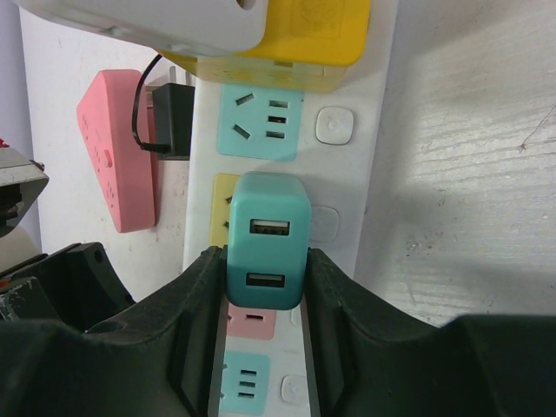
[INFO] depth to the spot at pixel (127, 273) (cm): 39
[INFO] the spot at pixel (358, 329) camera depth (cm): 7
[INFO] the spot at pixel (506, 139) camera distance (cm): 14
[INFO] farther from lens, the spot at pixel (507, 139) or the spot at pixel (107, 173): spot at pixel (107, 173)
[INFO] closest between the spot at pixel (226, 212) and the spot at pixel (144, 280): spot at pixel (226, 212)
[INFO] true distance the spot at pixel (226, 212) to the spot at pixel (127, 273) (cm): 27
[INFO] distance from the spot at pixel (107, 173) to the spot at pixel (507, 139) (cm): 29
